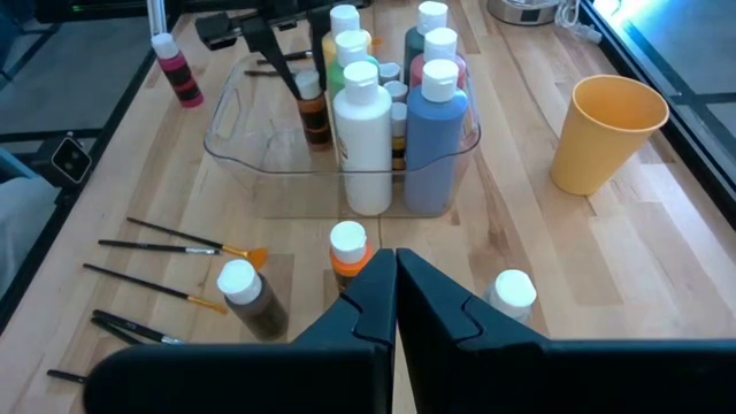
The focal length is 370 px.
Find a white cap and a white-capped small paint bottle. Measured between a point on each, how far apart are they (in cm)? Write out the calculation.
White cap: at (238, 281), depth: about 26.1 cm
White-capped small paint bottle: at (510, 294), depth: about 24.4 cm
Difference in the image plane: about 18.5 cm
Depth difference = 26.1 - 24.4 = 1.7 cm
Straight-line distance = sqrt(difference in the image plane^2 + depth difference^2) = sqrt(18.5^2 + 1.7^2) = 18.6 cm
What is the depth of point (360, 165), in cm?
33.8
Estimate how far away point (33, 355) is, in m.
0.335
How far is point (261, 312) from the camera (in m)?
0.283
